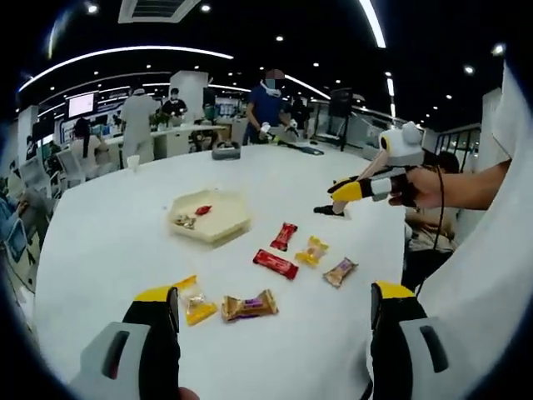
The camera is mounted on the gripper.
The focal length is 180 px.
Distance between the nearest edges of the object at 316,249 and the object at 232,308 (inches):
4.4
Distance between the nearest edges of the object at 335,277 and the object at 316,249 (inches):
1.2
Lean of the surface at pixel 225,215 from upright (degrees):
85
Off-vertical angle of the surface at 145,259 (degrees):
90
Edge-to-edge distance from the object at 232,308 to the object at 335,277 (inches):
4.4
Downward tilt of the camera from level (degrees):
27
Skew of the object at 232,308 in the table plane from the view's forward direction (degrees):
71
